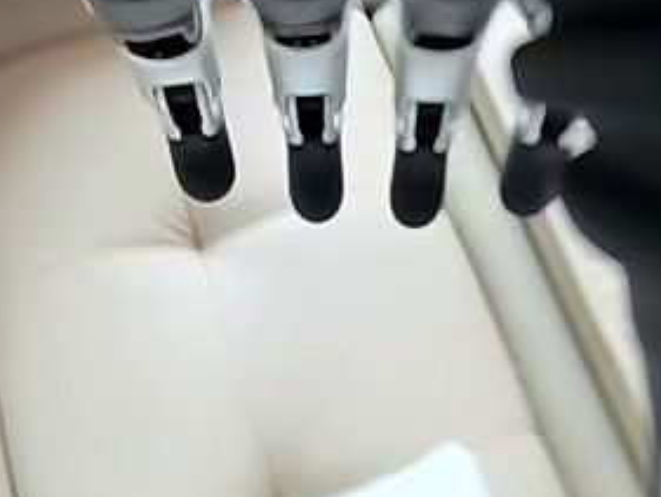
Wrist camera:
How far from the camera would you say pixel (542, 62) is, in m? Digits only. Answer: 0.062
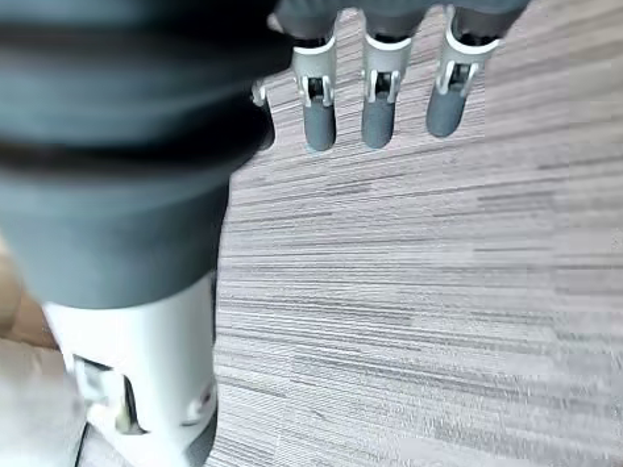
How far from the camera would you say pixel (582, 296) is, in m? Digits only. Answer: 0.553
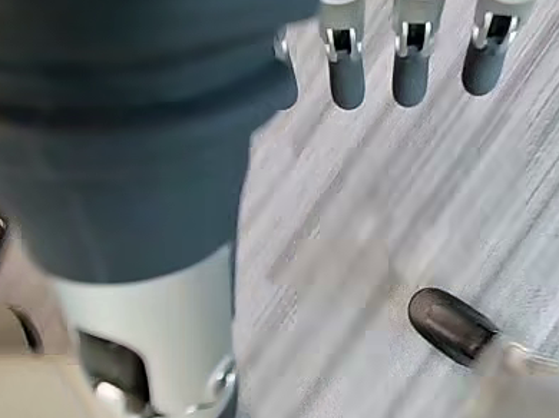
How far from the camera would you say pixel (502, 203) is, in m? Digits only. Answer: 0.578
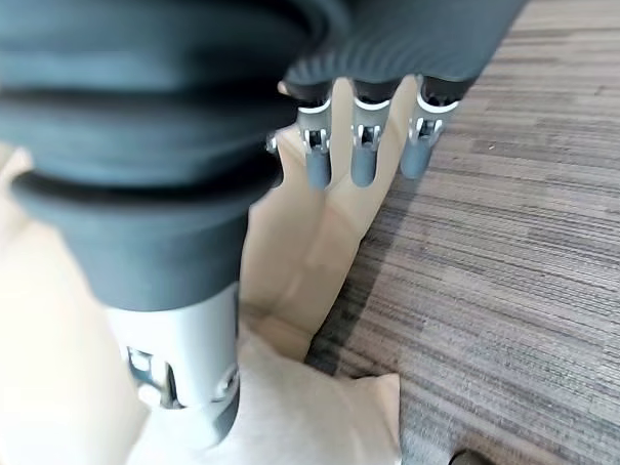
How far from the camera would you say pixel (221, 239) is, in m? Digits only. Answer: 0.070
